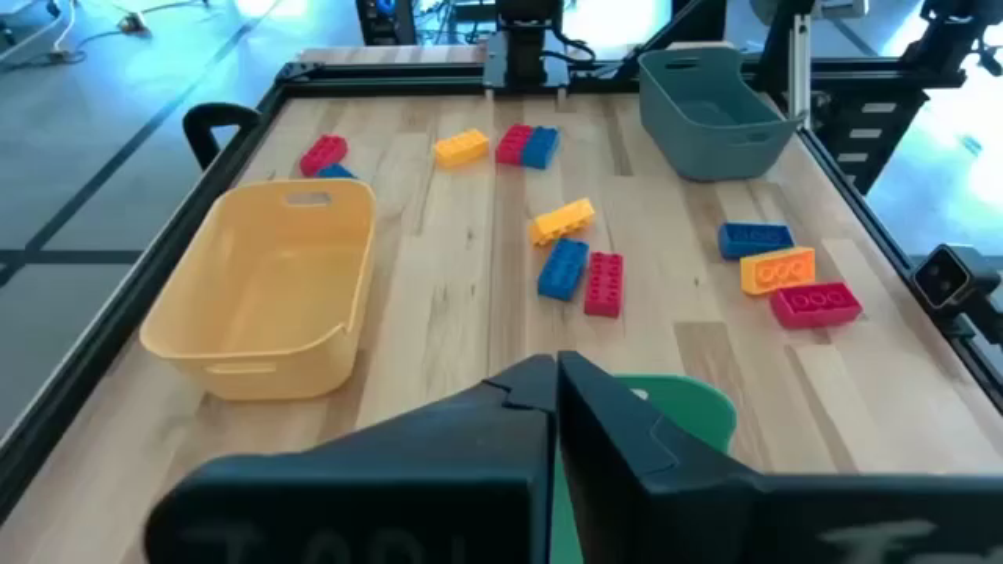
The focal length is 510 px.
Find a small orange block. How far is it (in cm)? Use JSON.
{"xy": [781, 268], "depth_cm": 46.1}
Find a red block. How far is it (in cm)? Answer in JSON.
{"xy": [820, 304], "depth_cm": 43.9}
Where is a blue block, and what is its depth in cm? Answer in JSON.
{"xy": [558, 279], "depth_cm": 46.2}
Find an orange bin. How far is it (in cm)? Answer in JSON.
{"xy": [253, 323], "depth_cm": 45.1}
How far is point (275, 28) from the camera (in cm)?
304.1
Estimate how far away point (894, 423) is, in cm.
37.8
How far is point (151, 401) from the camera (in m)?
0.401
